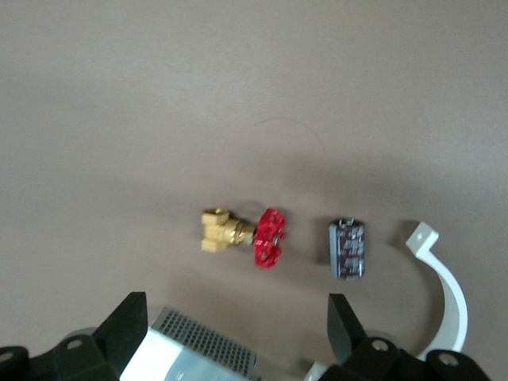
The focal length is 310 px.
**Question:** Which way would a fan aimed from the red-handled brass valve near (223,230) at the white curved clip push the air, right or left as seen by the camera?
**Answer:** Right

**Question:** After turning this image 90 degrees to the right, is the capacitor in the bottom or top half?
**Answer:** Bottom

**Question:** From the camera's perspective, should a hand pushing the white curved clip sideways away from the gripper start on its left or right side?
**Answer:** Left

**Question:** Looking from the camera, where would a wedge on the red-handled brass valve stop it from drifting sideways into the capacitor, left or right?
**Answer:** Right

